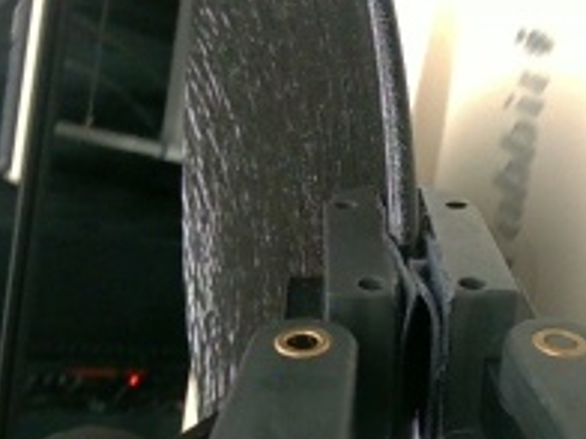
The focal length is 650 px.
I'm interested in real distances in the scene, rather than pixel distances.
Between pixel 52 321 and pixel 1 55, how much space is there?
68.2 cm

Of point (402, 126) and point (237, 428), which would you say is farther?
point (402, 126)

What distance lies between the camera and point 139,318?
1.84 meters

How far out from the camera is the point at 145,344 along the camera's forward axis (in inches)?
72.97

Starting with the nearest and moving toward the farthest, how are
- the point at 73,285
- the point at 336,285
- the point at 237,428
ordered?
the point at 237,428, the point at 336,285, the point at 73,285

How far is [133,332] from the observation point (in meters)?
1.84

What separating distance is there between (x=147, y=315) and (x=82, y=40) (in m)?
0.75

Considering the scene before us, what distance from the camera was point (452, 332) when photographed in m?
0.09

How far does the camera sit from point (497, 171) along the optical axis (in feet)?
0.74

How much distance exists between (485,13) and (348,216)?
0.17 metres

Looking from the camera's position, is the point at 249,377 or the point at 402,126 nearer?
the point at 249,377

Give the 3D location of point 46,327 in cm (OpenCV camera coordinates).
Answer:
(-65.0, 28.9, 176.3)

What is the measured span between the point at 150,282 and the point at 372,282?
5.972 ft

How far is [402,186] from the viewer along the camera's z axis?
11.1 centimetres

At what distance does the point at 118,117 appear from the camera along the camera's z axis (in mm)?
1795

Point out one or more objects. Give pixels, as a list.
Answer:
- black plate (297, 135)

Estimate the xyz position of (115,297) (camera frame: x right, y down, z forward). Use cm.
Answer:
(-48.6, 21.8, 182.5)

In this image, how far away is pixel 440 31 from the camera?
0.27 meters
